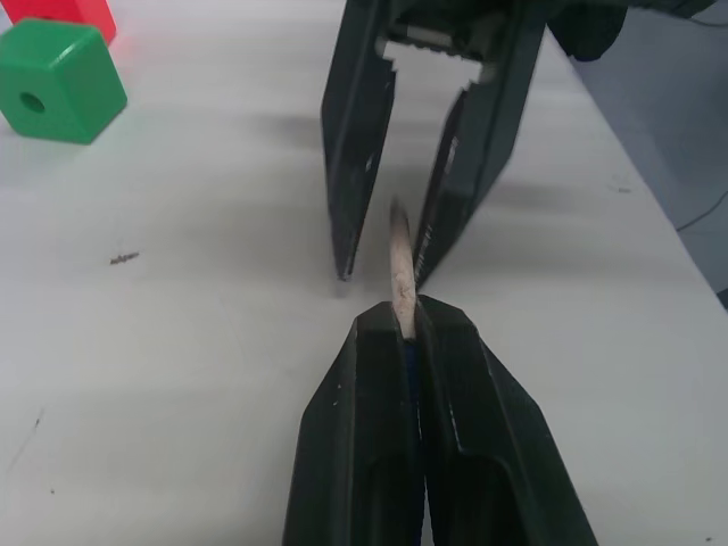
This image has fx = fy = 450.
How much more distant from the viewpoint is the spot at pixel (271, 276) than the spot at pixel (300, 461)? ~6.1 centimeters.
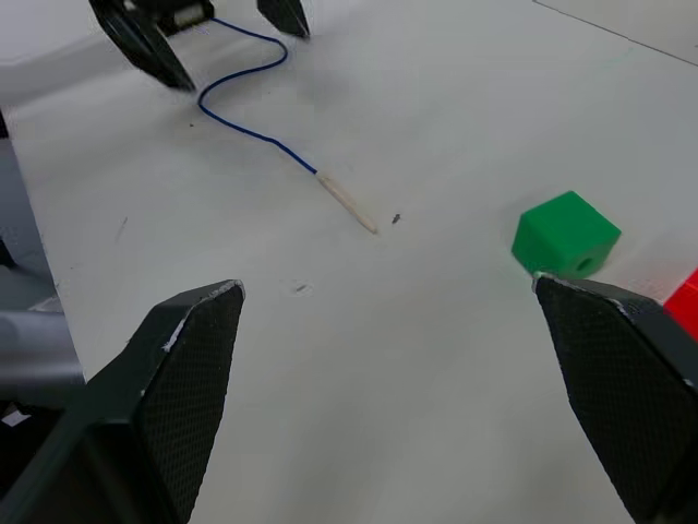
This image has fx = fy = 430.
How much more distant from the viewpoint is the spot at pixel (124, 37) than the spot at pixel (648, 342)? ~15.5 centimeters.
